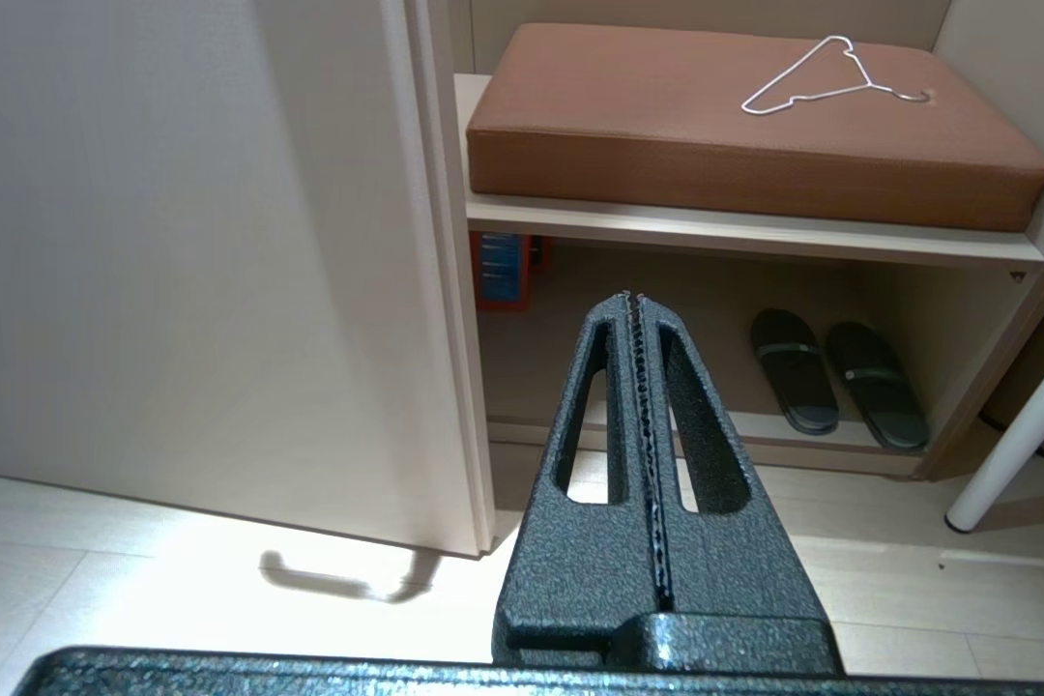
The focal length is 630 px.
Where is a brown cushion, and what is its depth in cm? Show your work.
Pixel: (608, 122)
Edges: (478, 104), (1034, 144)
Apparent span = √((1034 - 478)² + (144 - 104)²) = 557 px
True span ≈ 65.8 cm
Depth = focal length · true span / apparent span = 630 · 65.8 / 557 = 74.4 cm
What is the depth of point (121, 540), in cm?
89.2
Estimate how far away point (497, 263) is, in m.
1.138
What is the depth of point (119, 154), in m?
0.532
